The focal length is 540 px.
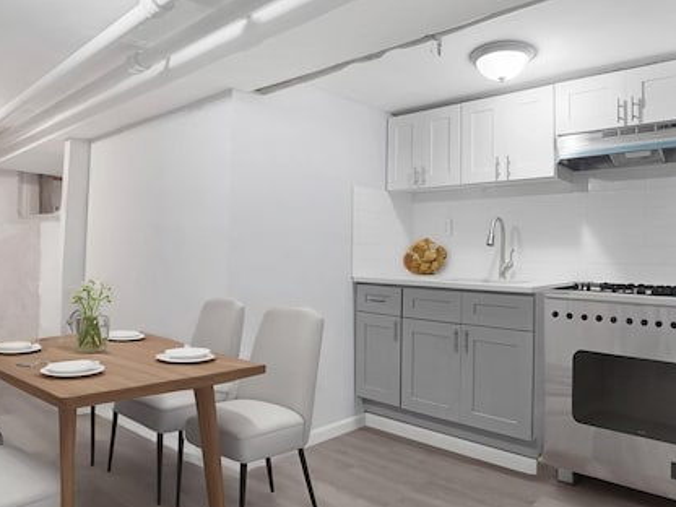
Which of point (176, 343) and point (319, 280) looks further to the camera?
point (319, 280)

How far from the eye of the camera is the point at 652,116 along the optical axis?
2.62m

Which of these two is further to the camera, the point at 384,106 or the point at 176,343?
the point at 384,106

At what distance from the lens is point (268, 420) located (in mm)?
2381

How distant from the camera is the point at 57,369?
2.07 meters

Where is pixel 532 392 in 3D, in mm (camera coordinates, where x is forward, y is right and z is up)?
(2838, 1065, -761)

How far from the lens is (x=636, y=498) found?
2524mm

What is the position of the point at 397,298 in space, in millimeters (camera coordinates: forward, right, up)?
(3502, 397, -292)

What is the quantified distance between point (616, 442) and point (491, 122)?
200cm

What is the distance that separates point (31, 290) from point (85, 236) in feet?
10.3

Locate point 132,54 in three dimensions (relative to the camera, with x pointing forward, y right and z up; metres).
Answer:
(2.68, -0.95, 0.94)

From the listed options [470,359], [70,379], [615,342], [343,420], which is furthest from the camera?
[343,420]

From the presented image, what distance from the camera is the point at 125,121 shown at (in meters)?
4.17

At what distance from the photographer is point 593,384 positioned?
2638 mm

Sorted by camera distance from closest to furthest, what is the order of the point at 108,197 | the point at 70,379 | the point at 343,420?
the point at 70,379
the point at 343,420
the point at 108,197

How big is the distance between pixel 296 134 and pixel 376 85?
0.59 m

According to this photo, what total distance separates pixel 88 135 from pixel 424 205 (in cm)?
281

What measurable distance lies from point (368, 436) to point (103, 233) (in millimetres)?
2676

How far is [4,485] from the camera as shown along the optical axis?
1.77 m

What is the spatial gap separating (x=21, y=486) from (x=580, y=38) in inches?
111

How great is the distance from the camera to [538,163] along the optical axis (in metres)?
3.10

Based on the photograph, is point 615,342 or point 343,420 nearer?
point 615,342

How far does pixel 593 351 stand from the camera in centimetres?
258
